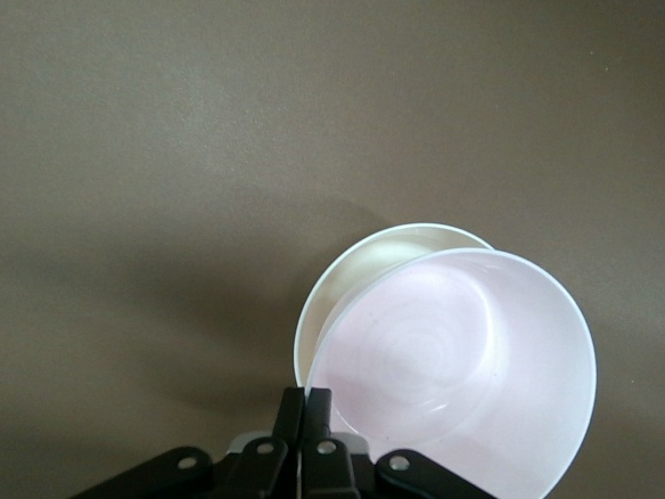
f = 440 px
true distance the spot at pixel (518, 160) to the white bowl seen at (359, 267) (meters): 0.12
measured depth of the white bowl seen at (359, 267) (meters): 0.24
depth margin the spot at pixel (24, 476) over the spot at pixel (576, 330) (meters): 0.06
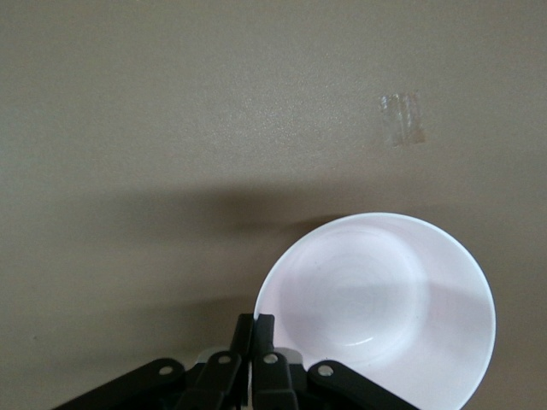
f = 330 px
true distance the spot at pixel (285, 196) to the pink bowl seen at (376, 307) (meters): 0.09
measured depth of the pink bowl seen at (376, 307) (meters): 0.20
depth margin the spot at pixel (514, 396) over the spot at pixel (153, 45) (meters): 0.03
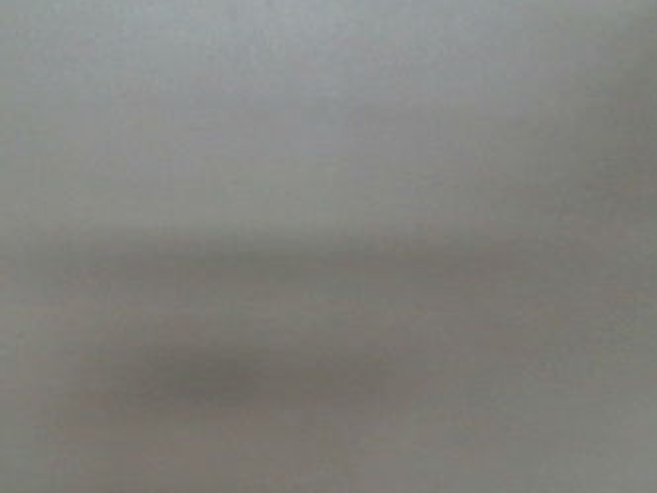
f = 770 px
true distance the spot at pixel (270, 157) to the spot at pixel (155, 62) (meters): 0.10
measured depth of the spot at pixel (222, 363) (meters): 0.58
